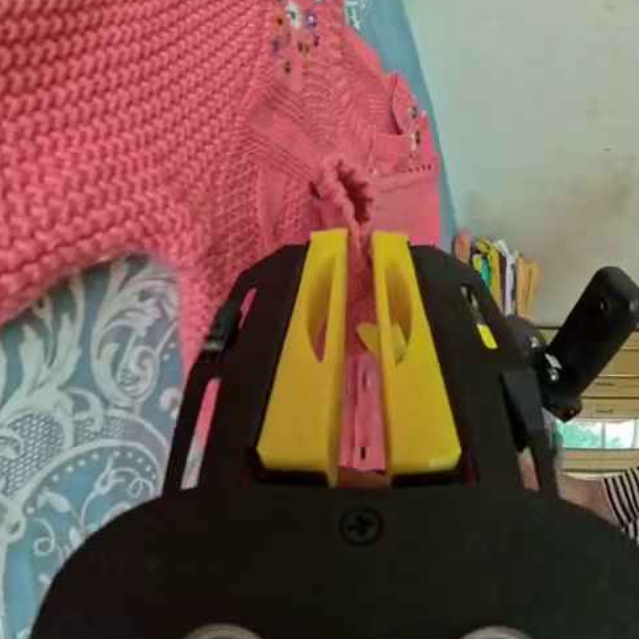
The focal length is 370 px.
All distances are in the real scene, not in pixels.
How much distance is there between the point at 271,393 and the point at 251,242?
0.659ft

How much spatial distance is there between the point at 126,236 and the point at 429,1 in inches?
29.86

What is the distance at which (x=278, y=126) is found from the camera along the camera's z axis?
27.8 cm

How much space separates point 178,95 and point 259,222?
111 mm

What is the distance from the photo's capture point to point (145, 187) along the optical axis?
167 mm

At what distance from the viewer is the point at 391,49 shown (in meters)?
0.51

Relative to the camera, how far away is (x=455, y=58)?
0.64 m

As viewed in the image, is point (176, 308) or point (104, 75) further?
point (176, 308)

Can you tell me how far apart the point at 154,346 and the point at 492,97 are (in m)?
0.89

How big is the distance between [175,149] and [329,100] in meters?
0.23

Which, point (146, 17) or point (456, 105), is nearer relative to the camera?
point (146, 17)

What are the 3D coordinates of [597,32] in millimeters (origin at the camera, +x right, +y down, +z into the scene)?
(569, -566, 458)

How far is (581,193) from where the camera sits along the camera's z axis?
933 millimetres

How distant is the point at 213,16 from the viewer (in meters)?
0.19

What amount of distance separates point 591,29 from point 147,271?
2.912ft

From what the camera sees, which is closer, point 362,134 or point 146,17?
point 146,17

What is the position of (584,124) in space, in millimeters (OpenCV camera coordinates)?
(676, -473, 692)

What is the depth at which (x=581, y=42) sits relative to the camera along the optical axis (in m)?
0.50

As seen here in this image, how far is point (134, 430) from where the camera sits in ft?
0.71

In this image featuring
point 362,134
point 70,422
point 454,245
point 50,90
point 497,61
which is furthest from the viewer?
point 454,245

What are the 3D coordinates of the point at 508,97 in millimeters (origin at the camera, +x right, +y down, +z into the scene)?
(450, -518, 699)

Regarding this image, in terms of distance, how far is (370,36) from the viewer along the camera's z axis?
438 millimetres

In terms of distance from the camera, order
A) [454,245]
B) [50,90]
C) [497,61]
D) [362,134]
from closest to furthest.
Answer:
[50,90]
[362,134]
[497,61]
[454,245]
